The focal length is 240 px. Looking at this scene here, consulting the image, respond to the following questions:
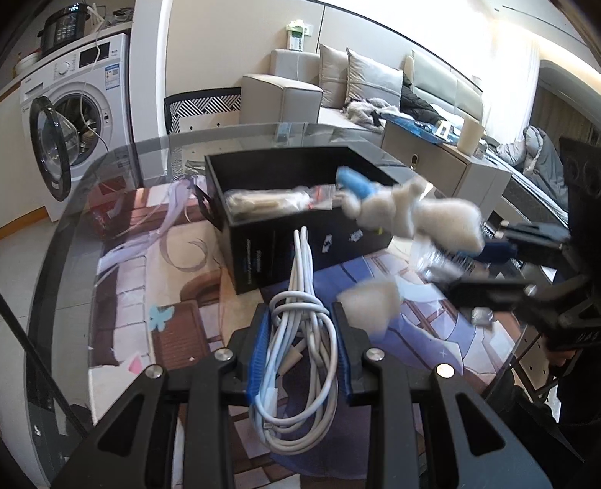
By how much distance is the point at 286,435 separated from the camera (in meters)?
0.114

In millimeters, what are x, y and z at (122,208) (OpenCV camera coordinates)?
(-240, -50, 248)

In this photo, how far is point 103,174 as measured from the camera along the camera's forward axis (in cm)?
31.5

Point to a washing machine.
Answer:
(71, 120)

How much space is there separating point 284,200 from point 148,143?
18.75 inches

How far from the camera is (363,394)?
0.064 m

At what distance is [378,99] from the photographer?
1204 mm

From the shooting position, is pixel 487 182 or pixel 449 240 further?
pixel 487 182

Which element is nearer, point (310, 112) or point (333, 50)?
point (310, 112)

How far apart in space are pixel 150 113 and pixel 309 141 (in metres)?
0.804

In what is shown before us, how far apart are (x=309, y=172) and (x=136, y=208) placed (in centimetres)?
23.0

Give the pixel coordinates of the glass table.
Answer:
[110,177]

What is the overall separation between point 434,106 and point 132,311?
7.978 ft

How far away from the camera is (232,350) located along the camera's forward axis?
0.262 feet

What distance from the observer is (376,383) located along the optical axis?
67 mm

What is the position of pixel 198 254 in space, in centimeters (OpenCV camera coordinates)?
(-9.9, 1.0, 21.3)

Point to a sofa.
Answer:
[302,94]

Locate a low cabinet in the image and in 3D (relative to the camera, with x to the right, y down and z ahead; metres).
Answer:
[436, 163], at (0.486, -0.291, 0.706)

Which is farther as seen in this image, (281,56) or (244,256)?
(281,56)

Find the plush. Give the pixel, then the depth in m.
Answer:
[397, 209], 0.120 m

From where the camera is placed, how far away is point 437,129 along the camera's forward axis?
723 millimetres

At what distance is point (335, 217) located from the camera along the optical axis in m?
0.178

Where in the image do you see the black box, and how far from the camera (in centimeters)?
(264, 247), 16.4 centimeters
